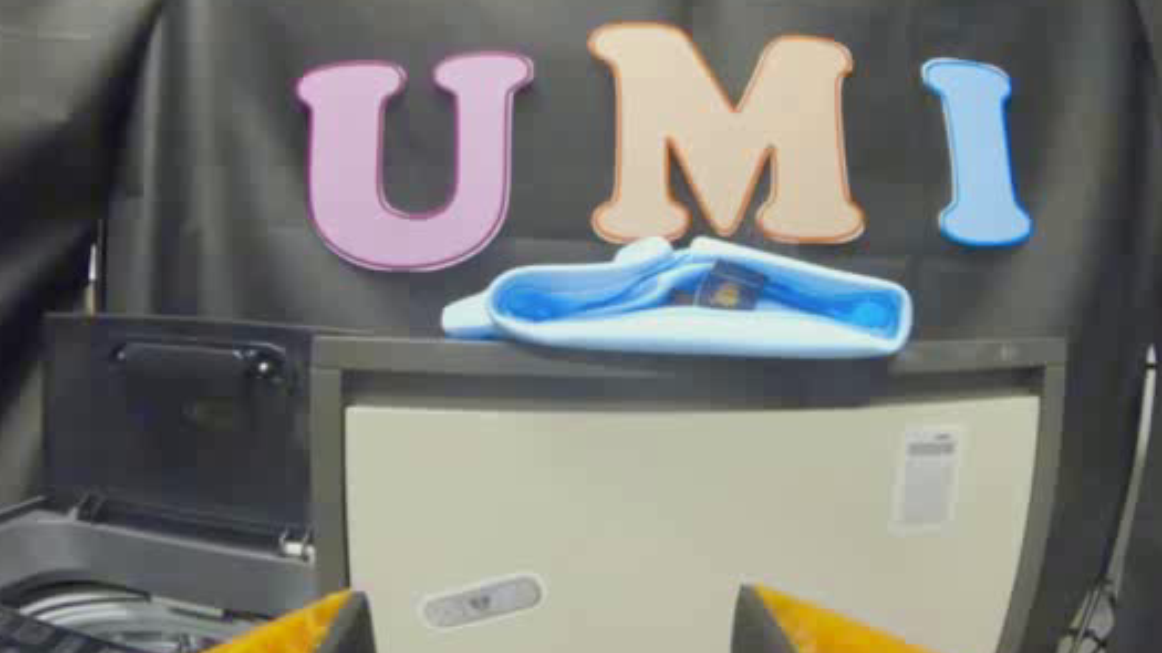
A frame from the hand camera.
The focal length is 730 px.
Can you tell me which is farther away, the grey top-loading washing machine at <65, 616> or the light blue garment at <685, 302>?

the grey top-loading washing machine

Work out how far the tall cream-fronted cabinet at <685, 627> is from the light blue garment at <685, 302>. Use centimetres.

18.3 cm

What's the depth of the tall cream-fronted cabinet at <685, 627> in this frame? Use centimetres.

32.0 cm

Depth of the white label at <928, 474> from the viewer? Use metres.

0.332 m

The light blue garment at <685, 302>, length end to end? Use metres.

0.190 m

